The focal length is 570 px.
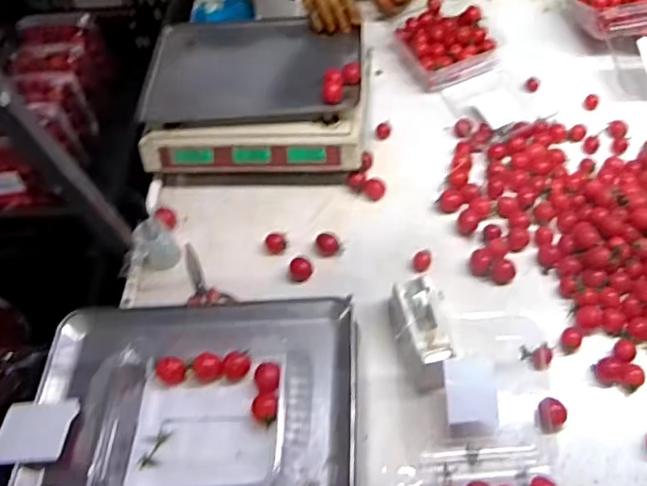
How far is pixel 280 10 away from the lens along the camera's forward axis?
1121mm

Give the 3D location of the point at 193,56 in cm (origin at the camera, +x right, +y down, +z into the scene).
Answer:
(-19.8, -29.4, 96.1)

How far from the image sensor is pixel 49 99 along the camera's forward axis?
1.16m

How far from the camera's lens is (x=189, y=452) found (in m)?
0.61

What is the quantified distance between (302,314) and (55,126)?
0.71 m

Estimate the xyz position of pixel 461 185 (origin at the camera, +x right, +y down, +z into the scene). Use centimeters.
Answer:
(21.4, -8.8, 86.4)

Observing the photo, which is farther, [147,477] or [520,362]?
[520,362]

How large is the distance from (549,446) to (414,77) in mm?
659

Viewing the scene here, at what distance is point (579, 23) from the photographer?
0.96 metres

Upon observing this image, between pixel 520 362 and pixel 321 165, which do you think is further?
pixel 321 165

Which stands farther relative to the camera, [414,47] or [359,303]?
[414,47]

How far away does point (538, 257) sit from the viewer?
78.4cm

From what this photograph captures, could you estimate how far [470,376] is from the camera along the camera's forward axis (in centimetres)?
66.0

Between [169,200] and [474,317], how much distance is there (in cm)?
51.4

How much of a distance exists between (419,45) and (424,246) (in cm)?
37.9

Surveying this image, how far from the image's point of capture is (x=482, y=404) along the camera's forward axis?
0.66m

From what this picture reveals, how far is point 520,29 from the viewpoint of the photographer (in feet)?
3.28

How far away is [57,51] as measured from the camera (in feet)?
4.13

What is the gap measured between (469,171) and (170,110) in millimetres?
466

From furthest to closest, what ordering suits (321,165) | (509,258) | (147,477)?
(321,165) → (509,258) → (147,477)

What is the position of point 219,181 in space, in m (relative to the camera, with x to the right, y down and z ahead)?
(-0.160, -0.097, 0.957)

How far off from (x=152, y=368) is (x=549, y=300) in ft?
1.65

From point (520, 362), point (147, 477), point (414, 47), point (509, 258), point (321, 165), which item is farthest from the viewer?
point (414, 47)
